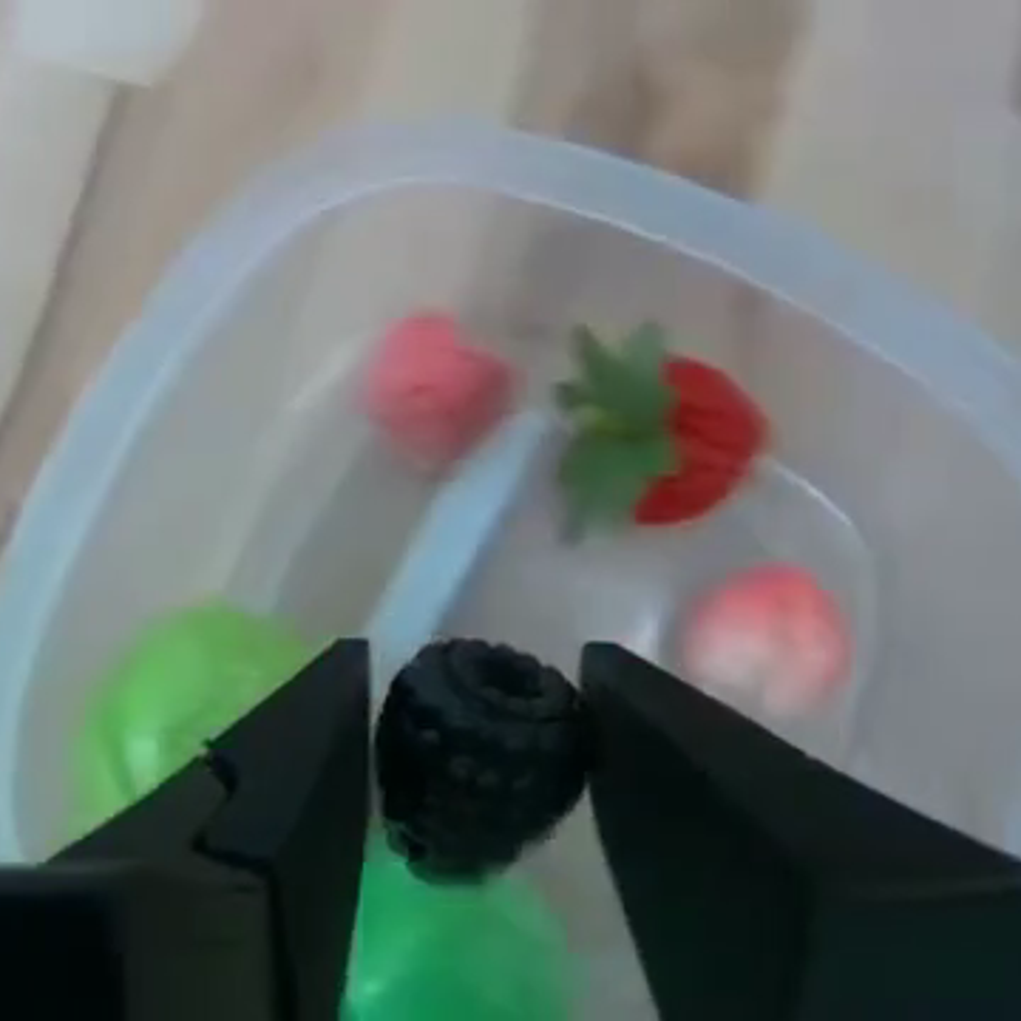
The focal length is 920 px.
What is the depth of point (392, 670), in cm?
18.5
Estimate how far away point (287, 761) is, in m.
0.074
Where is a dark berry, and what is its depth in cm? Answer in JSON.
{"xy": [483, 721], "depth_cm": 8.9}
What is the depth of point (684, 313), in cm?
19.1
